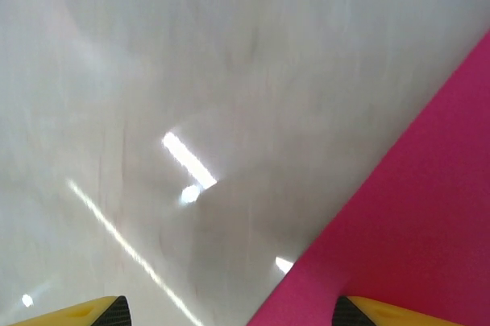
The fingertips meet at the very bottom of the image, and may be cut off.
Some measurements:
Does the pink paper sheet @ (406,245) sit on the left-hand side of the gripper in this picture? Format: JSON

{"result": false}

